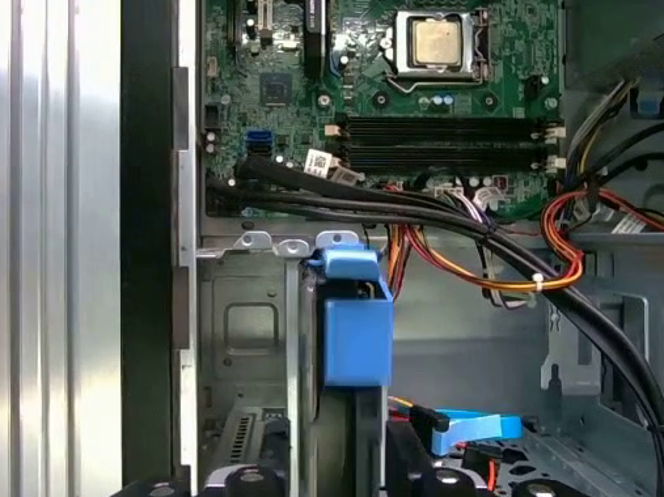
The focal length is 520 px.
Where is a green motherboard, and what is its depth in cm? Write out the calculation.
Location: (435, 13)
Endpoints: (204, 63), (560, 65)
Span in pixels = sqrt((560 - 204)^2 + (65 - 63)^2) = 356 px
Real span: about 24.7 cm
Depth = focal length * real span / span in pixels = 520 * 24.7 / 356 = 36.1 cm
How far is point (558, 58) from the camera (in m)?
0.360
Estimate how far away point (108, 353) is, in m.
0.362
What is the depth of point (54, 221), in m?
0.361
